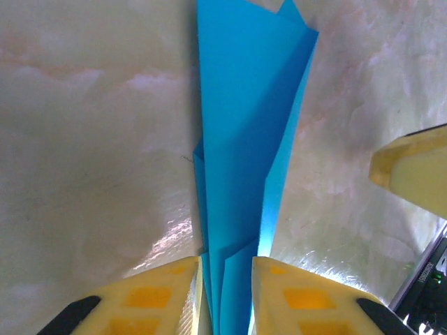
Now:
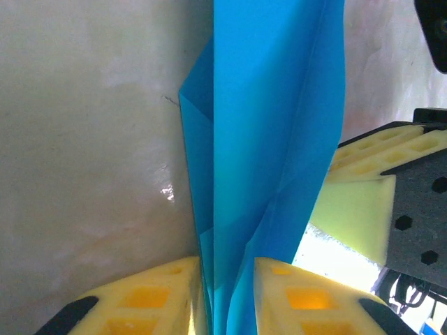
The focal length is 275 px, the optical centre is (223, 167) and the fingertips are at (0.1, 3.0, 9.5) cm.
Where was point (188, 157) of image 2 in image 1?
[200, 199]
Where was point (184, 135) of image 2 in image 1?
[196, 182]
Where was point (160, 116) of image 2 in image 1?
[179, 170]
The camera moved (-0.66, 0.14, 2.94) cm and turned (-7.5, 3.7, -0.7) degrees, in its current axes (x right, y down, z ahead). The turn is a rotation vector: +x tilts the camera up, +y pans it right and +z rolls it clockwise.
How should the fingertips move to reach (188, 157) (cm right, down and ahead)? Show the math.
Same point in image 1: (200, 199)
Lens distortion: small
Without the rotation = (200, 199) rotated by (7.5, -3.7, 0.7) degrees = (182, 163)
Disparity in x = 182 - 188 = -6 px, too small to triangulate
Depth by eye ~ 8.5 cm
Right of the camera = (x - centre x) * depth / focal length = (188 - 223) * 8.5 / 275 = -1.1 cm
Down from the camera = (y - centre y) * depth / focal length = (157 - 167) * 8.5 / 275 = -0.3 cm
From the fingertips = (right, down, depth) - fingertips = (-1.1, -0.3, 8.5) - (0.1, 3.0, 9.5) = (-1.2, -3.3, -1.0) cm
Would the fingertips close on that exact spot? no
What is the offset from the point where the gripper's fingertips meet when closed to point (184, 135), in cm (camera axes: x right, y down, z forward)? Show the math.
Same point in image 1: (196, 182)
Lens distortion: small, but the point shifts too little to triangulate reliably
Depth by eye ~ 8.2 cm
Right of the camera = (x - centre x) * depth / focal length = (184 - 223) * 8.2 / 275 = -1.2 cm
Down from the camera = (y - centre y) * depth / focal length = (135 - 167) * 8.2 / 275 = -1.0 cm
From the fingertips = (right, down, depth) - fingertips = (-1.2, -1.0, 8.2) - (0.1, 3.0, 9.5) = (-1.3, -4.0, -1.3) cm
Would the fingertips close on that exact spot? no
